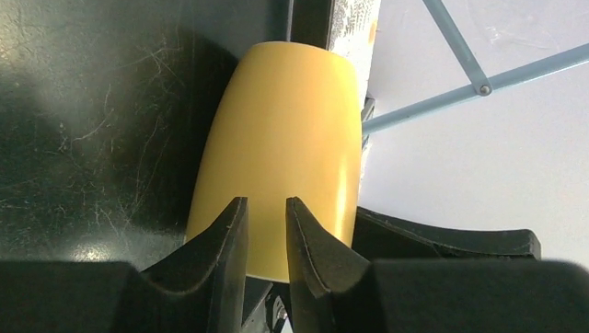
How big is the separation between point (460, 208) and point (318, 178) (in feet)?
2.137

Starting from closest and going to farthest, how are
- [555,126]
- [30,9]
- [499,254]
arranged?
1. [30,9]
2. [499,254]
3. [555,126]

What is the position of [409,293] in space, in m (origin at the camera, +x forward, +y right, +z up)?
(0.035, 0.010, -0.011)

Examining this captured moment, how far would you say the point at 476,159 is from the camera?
0.672 m

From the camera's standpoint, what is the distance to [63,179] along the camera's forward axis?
125mm

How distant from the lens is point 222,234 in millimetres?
102

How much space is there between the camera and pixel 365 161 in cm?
76.1

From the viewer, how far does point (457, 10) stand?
54.8 cm

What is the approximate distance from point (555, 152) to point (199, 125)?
0.609 meters

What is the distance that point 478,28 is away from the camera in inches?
21.76

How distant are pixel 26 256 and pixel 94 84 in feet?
0.192

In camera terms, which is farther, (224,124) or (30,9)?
(224,124)

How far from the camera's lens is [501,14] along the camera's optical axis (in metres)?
0.532

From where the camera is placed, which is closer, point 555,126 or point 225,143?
point 225,143

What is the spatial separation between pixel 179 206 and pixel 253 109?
6.7 centimetres

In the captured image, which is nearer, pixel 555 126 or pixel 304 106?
pixel 304 106

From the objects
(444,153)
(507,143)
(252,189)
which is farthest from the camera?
(444,153)

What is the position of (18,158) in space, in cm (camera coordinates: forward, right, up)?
(10.8, -7.9, 0.2)

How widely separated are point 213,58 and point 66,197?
0.305 feet

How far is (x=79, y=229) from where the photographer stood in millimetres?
138

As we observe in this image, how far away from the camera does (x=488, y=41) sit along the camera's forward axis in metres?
0.558

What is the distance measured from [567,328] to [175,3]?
0.514 feet

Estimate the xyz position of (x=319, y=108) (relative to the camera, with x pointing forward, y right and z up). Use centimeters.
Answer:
(17.0, 1.1, 2.5)
